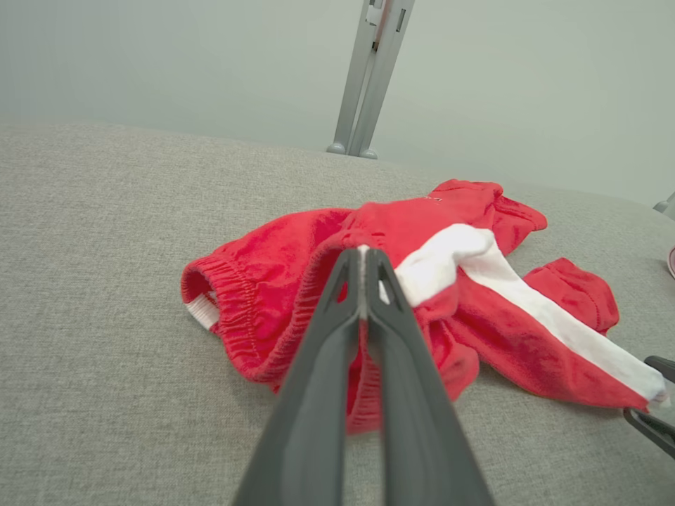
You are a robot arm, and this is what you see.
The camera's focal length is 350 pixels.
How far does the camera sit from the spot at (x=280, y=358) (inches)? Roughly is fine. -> 6 inches
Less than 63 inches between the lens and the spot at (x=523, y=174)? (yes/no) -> yes
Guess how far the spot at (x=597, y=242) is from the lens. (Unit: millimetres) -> 382 millimetres
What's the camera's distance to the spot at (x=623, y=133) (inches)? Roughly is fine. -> 30 inches
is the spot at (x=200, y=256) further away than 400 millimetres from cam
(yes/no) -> no
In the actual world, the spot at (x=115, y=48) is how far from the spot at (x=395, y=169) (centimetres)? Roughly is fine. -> 52 centimetres
